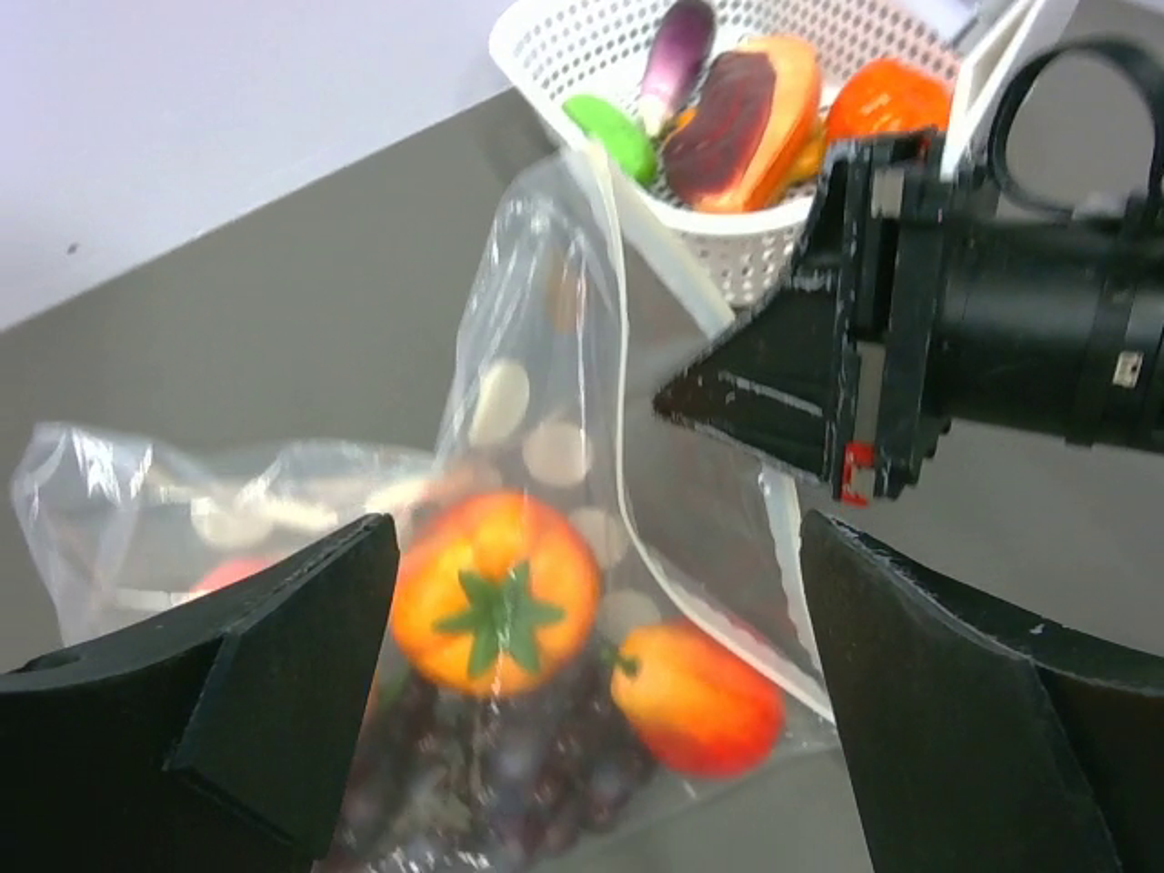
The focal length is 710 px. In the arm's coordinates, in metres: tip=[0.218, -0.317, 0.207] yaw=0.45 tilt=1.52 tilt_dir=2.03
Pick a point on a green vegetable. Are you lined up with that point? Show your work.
Green vegetable: at (601, 119)
Going straight down, the gripper lands at: (668, 707)
Offset right in the picture ≈ -0.024 m
Offset up in the picture ≈ 0.403 m
Picture right, in the arm's axes = (cos(yaw), sin(yaw)) = (cos(0.45), sin(0.45)) = (0.900, 0.435)
Picture up, in the arm's axes = (-sin(yaw), cos(yaw)) = (-0.435, 0.900)
Move = offset right * picture right + offset up * picture up = -0.024 * (0.900, 0.435) + 0.403 * (-0.435, 0.900) = (-0.197, 0.352) m
Goal = tip + move = (0.218, -0.317) + (-0.197, 0.352) = (0.021, 0.035) m
Length of the move = sqrt((-0.197)^2 + 0.352^2) = 0.403 m
Lined up (within 0.02 m)? 0.403 >= 0.02, so no
